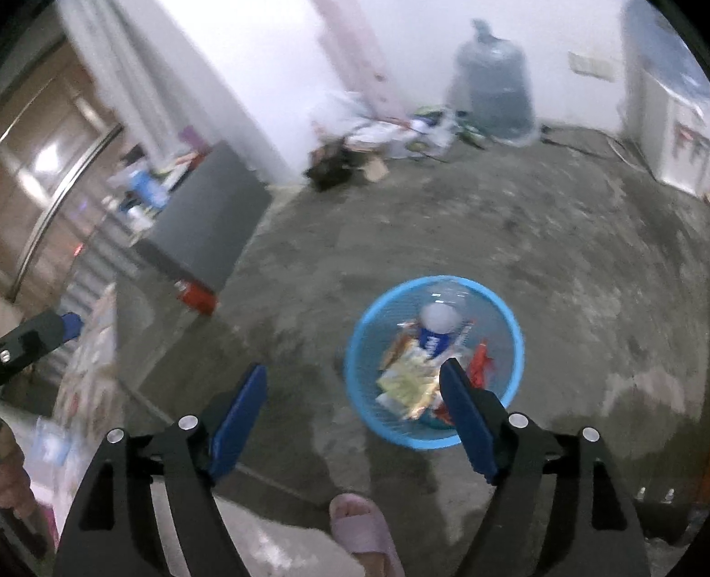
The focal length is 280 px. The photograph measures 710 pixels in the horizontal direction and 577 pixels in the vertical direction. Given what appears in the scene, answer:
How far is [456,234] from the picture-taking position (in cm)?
71.4

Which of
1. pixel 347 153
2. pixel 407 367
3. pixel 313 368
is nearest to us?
pixel 407 367

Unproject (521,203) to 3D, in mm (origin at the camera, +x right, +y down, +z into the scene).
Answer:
(472, -242, 669)

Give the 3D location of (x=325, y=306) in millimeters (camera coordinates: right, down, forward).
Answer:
(-82, 50, 781)

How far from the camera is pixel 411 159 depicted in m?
0.987

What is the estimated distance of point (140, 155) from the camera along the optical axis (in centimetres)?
109.7

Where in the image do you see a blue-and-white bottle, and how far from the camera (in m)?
[437,331], 0.405 m

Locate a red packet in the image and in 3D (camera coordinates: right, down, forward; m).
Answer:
[483, 363], at (0.210, 0.122, 0.410)

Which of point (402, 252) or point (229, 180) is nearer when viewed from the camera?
point (402, 252)

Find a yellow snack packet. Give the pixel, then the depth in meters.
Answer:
[407, 379], 0.400 meters

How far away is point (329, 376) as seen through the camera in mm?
656

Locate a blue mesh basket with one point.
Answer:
(433, 281)

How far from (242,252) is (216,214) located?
0.207m

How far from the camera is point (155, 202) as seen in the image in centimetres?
79.0

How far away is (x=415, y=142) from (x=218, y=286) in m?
0.956

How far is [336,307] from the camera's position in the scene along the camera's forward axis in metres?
0.762

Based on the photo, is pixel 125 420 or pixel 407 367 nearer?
pixel 407 367

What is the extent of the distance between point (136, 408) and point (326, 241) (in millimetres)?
1238

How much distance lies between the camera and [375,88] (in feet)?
3.228

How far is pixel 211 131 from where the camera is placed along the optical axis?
42.84 inches

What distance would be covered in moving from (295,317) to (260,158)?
0.828 metres
